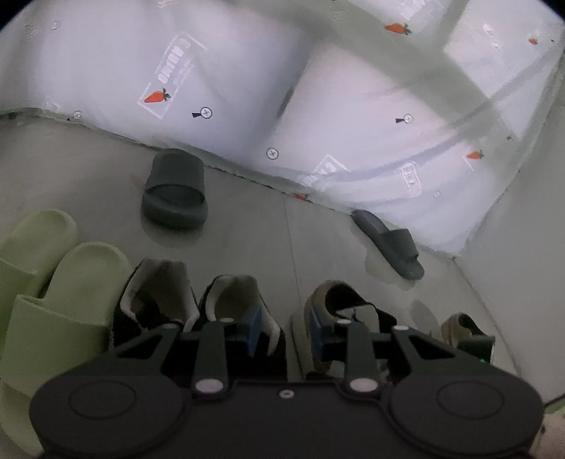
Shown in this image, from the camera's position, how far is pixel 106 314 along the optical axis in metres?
0.205

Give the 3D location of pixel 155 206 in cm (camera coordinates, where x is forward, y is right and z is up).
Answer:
(35.2, -20.0, 5.9)

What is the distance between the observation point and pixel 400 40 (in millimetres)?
436

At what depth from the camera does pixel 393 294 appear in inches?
20.59

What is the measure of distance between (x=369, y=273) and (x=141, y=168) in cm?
52.7

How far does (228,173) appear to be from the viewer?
1.967 ft

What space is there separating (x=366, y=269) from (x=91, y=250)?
501mm

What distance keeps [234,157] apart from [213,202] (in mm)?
176

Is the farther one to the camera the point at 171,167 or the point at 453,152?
the point at 453,152

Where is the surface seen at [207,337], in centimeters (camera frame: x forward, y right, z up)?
(8.5, -2.9, -3.2)

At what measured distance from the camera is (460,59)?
45.2 centimetres

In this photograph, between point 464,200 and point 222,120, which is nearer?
point 222,120

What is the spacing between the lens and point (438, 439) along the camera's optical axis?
3.7cm

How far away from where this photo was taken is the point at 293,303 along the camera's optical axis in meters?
0.378

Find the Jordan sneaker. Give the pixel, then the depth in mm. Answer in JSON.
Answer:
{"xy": [349, 307], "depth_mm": 278}

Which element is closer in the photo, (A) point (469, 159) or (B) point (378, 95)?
(B) point (378, 95)

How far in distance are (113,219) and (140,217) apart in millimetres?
45

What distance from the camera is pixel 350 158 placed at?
635 millimetres
